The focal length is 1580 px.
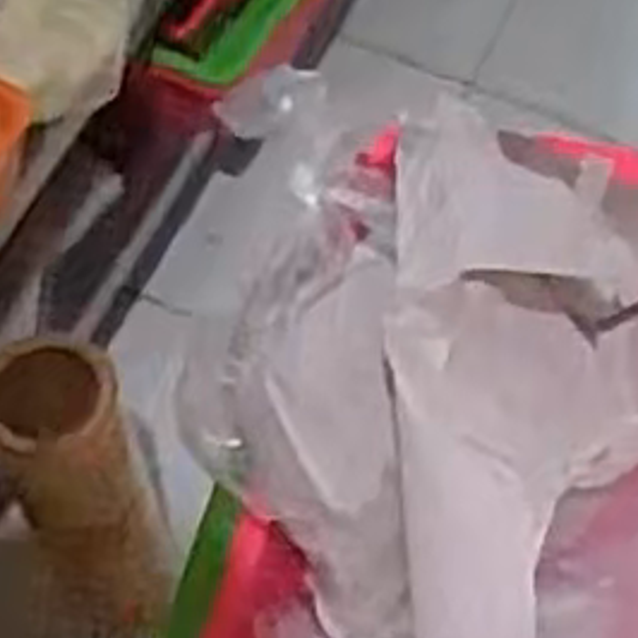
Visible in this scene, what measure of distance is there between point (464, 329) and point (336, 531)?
0.342 ft

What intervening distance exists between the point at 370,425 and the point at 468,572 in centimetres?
8.8

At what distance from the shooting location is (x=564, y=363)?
2.312 ft

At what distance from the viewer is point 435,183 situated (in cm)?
65.3

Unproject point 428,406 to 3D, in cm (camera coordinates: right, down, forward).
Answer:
(4.1, 3.3, 60.2)

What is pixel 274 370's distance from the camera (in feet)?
2.093

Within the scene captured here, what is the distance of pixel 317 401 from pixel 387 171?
9.9cm

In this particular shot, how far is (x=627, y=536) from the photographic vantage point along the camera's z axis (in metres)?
0.676

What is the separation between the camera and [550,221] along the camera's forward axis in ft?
2.142

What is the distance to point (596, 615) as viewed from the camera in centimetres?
66.1

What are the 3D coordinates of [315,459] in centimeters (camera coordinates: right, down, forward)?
(-0.1, 5.7, 65.4)

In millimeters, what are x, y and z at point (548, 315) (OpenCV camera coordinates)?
(102, -1, 703)

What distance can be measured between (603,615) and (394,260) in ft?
0.564

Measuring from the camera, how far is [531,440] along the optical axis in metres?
0.654

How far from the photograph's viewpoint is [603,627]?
655 mm

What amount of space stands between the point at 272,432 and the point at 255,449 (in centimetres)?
1.3

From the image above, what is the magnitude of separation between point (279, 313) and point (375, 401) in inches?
2.41

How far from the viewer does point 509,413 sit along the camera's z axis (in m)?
0.643
